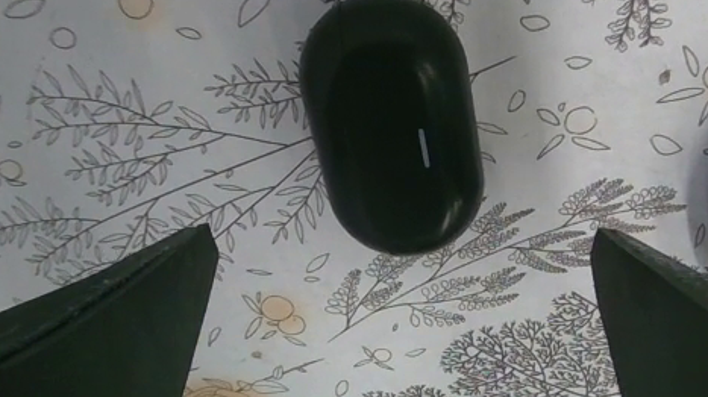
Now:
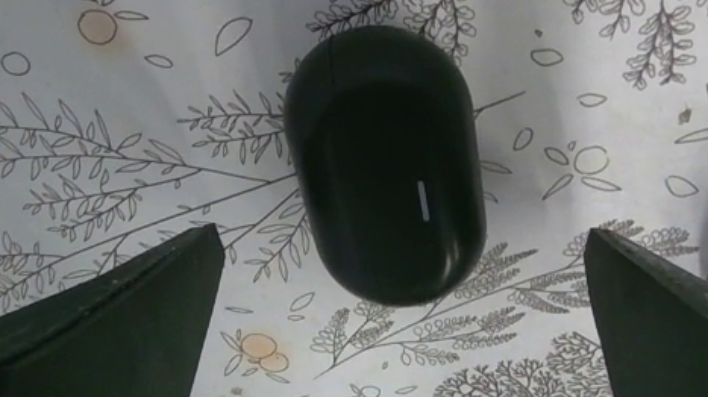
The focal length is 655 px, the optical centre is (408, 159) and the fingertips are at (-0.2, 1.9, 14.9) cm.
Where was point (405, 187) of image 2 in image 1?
[408, 143]
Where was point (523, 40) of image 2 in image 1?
[513, 7]
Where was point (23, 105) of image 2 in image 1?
[69, 76]
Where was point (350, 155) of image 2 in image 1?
[358, 107]
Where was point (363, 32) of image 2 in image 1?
out of view
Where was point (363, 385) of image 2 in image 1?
[374, 348]
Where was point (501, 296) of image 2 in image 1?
[502, 255]
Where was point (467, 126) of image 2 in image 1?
[464, 85]
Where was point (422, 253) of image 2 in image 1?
[426, 210]
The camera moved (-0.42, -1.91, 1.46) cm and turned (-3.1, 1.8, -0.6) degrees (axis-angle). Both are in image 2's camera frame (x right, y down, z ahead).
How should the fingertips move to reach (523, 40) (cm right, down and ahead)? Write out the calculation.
In image 1: (513, 7)
Lens distortion: small
With the camera's turn undone = (513, 7) rotated by (3.1, -1.8, 0.6) degrees = (495, -29)
Shift in y = -29 - 40 = -69 px
Pixels from centre = -29 - 159 = -188 px
Depth = (focal length × move down - pixels from centre × move ahead) / shift = (655 × (-1.91) - (-188) × 1.46) / (-69) = (-1251.05 - (-274.48)) / (-69) = -976.57 / (-69) = 14.2 cm
Right of the camera = (x - centre x) × depth / focal length = (523 - 408) × 14.2 / 655 = 2.5 cm
Down from the camera = (y - centre y) × depth / focal length = (40 - 159) × 14.2 / 655 = -2.6 cm
Offset = (right, down, depth) - fingertips = (2.5, -2.6, 14.2) - (-0.2, 1.9, 14.9) = (2.7, -4.5, -0.7) cm
If I closed now, would that point be between the fingertips? no
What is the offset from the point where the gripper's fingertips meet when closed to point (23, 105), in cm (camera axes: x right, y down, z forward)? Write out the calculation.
In image 1: (69, 76)
Lens distortion: small
With the camera's turn undone = (69, 76) rotated by (3.1, -1.8, 0.6) degrees = (40, 34)
Shift in y = 34 - 105 = -71 px
Pixels from centre = 34 - 159 = -125 px
Depth = (focal length × move down - pixels from centre × move ahead) / shift = (655 × (-1.91) - (-125) × 1.46) / (-71) = (-1251.05 - (-182.5)) / (-71) = -1068.55 / (-71) = 15.0 cm
Right of the camera = (x - centre x) × depth / focal length = (23 - 408) × 15.0 / 655 = -8.8 cm
Down from the camera = (y - centre y) × depth / focal length = (105 - 159) × 15.0 / 655 = -1.2 cm
Offset = (right, down, depth) - fingertips = (-8.8, -1.2, 15.0) - (-0.2, 1.9, 14.9) = (-8.6, -3.1, 0.1) cm
If I closed now, would that point be between the fingertips? no
